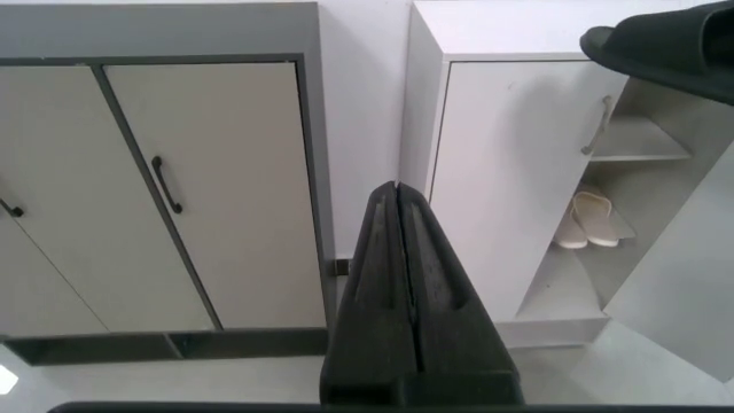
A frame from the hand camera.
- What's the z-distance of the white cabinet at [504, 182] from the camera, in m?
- 0.620m
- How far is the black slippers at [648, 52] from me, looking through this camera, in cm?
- 33.6cm
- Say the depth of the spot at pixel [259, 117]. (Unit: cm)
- 52.5cm
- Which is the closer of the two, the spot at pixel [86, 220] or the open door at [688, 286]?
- The spot at pixel [86, 220]
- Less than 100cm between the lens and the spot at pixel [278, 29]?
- Yes
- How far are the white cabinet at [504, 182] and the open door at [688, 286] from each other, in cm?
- 47.9cm
